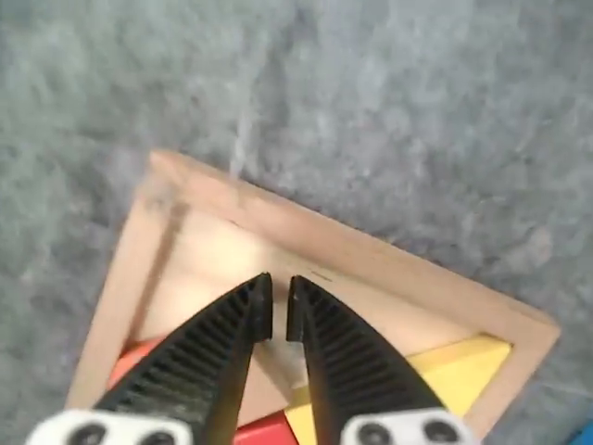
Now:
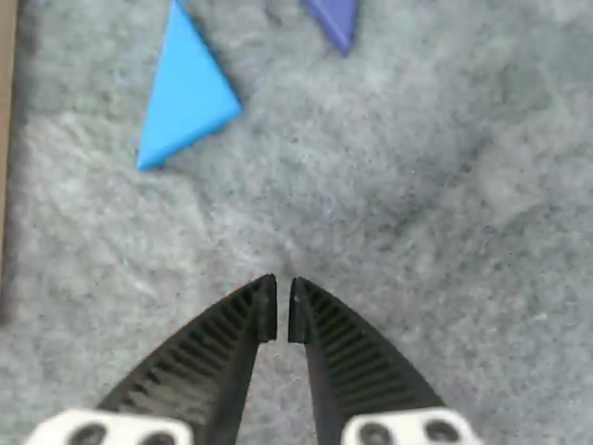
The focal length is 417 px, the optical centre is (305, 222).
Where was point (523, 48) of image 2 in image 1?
out of view
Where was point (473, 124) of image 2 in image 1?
out of view
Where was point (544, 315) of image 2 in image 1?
out of view
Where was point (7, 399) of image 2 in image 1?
out of view
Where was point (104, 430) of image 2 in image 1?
on the gripper
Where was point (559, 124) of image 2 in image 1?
out of view
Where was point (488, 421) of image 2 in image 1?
out of view
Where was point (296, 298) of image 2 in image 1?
on the gripper
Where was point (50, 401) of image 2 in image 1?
out of view
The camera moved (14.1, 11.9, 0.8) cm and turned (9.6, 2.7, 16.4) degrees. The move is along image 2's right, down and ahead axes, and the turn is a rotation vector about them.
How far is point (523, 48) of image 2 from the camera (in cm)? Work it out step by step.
In image 1: out of view, so can't triangulate
Depth by eye ≈ 13.1 cm
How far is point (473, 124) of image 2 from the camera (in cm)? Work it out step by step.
In image 1: out of view, so can't triangulate
Depth by eye ≈ 13.3 cm
